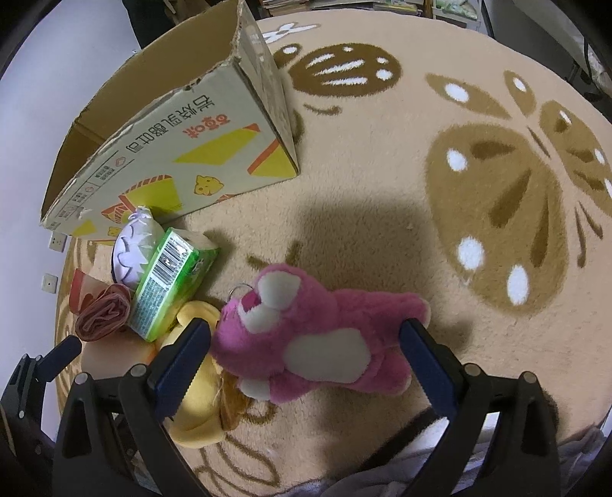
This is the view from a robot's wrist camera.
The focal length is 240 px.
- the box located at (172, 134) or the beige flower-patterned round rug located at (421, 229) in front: box
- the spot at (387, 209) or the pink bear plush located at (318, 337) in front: pink bear plush located at (318, 337)
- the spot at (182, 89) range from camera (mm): 74
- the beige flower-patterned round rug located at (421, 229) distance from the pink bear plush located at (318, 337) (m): 0.098
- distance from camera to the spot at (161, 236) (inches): 6.1
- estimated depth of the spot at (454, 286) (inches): 5.1
